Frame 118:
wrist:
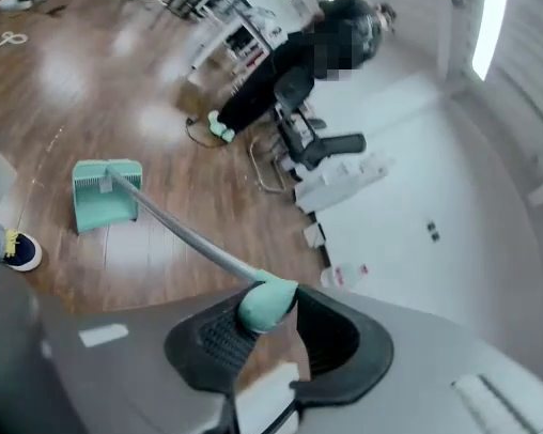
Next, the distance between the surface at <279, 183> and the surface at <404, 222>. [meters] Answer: approx. 1.25 m
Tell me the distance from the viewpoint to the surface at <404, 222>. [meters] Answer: approx. 1.23 m
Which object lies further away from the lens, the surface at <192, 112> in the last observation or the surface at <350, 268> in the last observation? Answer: the surface at <350, 268> in the last observation
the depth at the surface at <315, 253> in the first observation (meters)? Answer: approx. 1.57 m
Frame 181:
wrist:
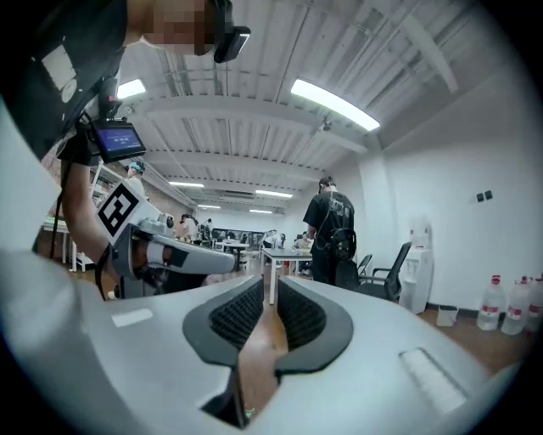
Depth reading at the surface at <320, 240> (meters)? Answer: approx. 1.00 m
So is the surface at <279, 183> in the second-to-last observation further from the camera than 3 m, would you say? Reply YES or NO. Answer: NO
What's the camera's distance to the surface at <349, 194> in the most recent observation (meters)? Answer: approx. 2.23 m
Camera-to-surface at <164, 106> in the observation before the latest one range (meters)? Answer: approx. 0.75 m
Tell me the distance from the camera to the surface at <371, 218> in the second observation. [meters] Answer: approx. 1.68 m
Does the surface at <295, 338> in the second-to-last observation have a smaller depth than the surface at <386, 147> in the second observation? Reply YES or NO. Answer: YES
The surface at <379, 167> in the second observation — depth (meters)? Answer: approx. 1.54 m
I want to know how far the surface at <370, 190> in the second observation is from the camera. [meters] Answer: approx. 1.71 m
